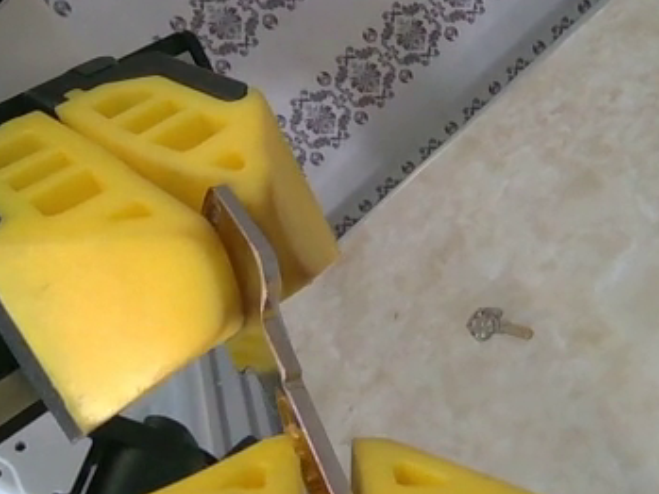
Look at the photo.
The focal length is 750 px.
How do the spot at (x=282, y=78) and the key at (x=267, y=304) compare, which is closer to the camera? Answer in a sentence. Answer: The key at (x=267, y=304) sits closer.
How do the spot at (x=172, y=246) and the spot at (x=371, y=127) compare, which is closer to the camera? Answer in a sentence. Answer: The spot at (x=172, y=246) sits closer.
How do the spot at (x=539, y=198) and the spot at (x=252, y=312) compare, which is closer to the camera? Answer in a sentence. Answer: The spot at (x=252, y=312) sits closer.
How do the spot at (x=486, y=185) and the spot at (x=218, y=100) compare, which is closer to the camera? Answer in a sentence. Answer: The spot at (x=218, y=100) sits closer.
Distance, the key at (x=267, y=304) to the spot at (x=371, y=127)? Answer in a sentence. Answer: I'd say 65.8 cm.
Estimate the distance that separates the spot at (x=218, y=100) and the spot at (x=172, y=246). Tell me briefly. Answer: Around 3.8 cm.
